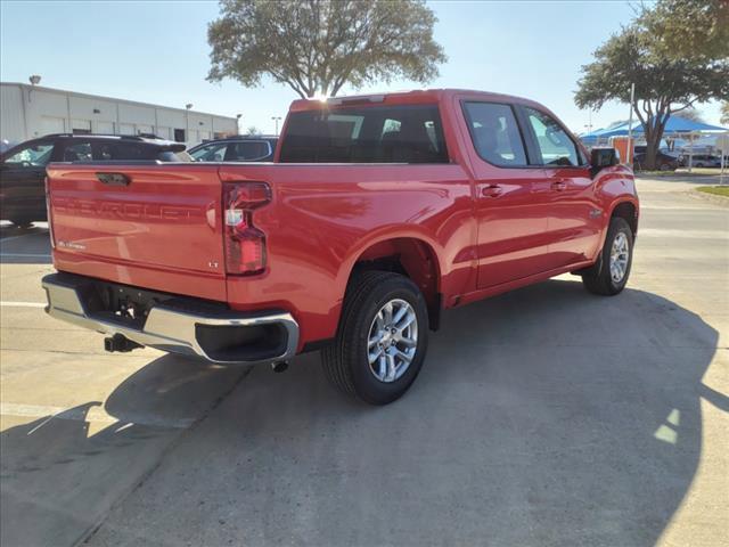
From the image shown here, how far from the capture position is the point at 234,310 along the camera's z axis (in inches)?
121

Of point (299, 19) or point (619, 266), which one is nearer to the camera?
point (619, 266)

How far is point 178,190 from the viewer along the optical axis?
3150 millimetres

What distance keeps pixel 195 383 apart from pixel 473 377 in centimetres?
194

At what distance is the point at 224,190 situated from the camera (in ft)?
9.74

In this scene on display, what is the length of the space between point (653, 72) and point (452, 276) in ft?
133

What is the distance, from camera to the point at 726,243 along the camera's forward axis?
10.5 m

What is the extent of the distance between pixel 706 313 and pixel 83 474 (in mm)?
5417

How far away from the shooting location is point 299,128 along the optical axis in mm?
5262

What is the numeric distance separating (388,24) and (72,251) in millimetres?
32948

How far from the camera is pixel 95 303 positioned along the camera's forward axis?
3.81m

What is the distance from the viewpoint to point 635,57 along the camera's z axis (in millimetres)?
39438

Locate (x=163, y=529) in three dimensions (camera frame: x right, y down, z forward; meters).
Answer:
(-0.88, 1.12, 2.77)

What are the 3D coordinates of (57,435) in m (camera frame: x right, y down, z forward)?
(-1.80, 0.95, 3.70)

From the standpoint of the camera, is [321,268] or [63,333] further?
[63,333]

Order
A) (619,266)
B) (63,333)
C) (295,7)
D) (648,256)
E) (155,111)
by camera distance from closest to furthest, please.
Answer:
(63,333) → (619,266) → (648,256) → (295,7) → (155,111)

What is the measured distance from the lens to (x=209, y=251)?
10.1ft

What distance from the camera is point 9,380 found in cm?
455

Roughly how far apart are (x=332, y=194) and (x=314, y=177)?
0.49 feet

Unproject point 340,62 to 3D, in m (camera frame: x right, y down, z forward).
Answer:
(-1.33, -11.48, 34.38)

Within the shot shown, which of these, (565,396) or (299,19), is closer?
(565,396)

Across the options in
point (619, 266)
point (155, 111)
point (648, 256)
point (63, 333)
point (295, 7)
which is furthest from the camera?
point (155, 111)

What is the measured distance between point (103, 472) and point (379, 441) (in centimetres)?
146
